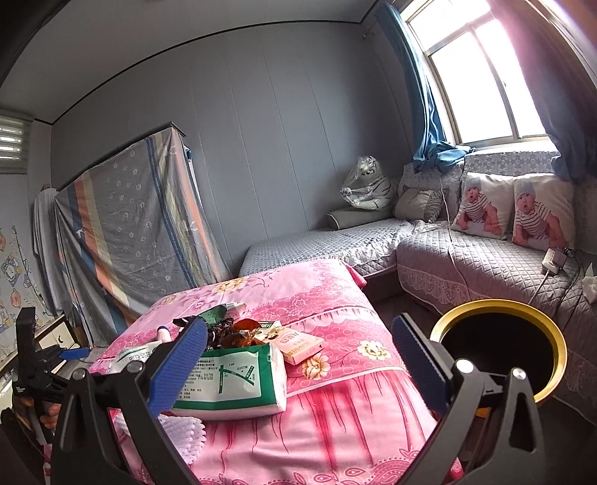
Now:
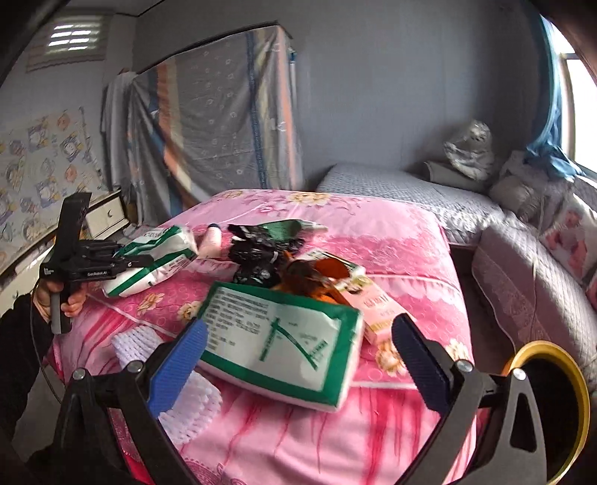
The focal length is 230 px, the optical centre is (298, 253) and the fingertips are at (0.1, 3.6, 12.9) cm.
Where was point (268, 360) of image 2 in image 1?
[224, 391]
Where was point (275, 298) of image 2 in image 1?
[216, 354]
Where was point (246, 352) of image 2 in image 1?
[209, 392]
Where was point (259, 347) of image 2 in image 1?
[216, 386]
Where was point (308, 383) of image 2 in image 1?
[251, 394]
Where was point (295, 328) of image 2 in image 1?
[233, 366]
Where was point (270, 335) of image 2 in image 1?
[220, 376]
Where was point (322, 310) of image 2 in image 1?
[247, 350]
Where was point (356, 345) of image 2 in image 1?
[276, 364]
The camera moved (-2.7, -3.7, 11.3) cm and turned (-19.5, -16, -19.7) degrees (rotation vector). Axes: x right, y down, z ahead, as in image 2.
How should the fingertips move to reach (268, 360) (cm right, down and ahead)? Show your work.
Match in image 1: (224, 391)
Lens distortion: too large to triangulate
Depth ≈ 16.8 cm
Right of the camera ≈ -2.4 cm
Down from the camera ≈ 8.5 cm
Offset = (right, down, depth) - fingertips = (-2.4, 8.5, 16.8) - (0.1, 3.6, 12.9) = (-2.5, 4.9, 3.9) cm
Between the fingers? no
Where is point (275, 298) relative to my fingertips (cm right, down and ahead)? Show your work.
Match in image 1: (216, 354)
Lens distortion: too large to triangulate
Depth ≈ 20.2 cm
Right of the camera = (x - centre x) * depth / focal length = (275 - 298) * 20.2 / 230 = -2.0 cm
Down from the camera = (y - centre y) * depth / focal length = (298 - 253) * 20.2 / 230 = 4.0 cm
Offset = (right, down, depth) - fingertips = (-2.0, 4.0, 20.2) - (0.1, 3.6, 12.9) = (-2.1, 0.4, 7.3) cm
Between the fingers? no
